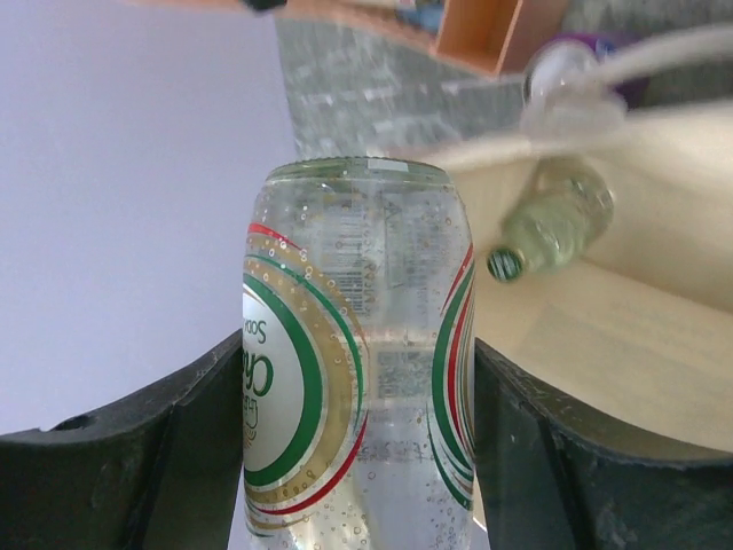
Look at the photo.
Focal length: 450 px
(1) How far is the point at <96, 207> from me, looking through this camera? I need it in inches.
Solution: Approximately 20.3 inches.
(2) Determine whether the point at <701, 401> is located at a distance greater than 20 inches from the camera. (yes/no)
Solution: No.
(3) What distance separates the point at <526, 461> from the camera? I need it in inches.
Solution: Approximately 3.2 inches.
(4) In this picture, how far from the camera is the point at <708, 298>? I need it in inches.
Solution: Approximately 15.3 inches.
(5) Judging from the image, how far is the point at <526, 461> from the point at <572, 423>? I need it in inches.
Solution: Approximately 0.5 inches.
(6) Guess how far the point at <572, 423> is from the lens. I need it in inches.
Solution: Approximately 2.9 inches.
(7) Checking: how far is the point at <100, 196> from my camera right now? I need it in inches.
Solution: Approximately 20.3 inches.
